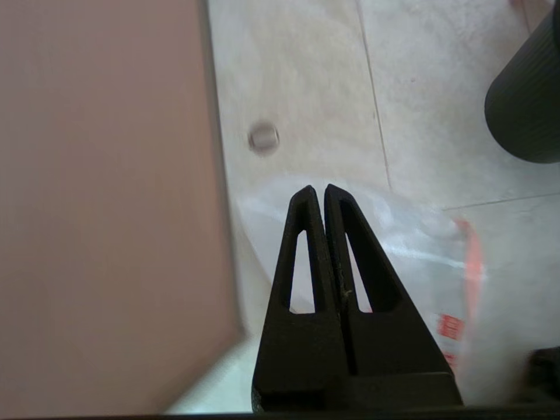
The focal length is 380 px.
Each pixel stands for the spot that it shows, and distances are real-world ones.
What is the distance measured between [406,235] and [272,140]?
1.042 feet

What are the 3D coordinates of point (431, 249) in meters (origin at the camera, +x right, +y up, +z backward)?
(0.229, -0.060, -0.572)

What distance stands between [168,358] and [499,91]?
638mm

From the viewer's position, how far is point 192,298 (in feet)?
1.626

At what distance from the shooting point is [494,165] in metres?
0.689

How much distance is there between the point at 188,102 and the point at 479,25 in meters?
0.588

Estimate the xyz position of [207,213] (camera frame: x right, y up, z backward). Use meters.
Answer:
(-0.113, -0.006, -0.595)

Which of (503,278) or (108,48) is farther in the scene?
(503,278)

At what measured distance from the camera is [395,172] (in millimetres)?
708

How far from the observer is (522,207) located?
671mm

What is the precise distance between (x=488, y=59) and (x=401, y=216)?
395 mm

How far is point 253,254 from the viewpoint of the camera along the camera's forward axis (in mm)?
711

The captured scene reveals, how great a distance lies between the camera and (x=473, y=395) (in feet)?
2.101

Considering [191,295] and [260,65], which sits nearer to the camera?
[191,295]

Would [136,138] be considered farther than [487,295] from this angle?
No

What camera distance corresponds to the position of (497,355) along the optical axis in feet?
2.112

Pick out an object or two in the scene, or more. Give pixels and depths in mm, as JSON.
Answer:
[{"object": "new bag", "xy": [424, 251], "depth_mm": 569}]

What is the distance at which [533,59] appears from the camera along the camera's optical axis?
50.1 centimetres
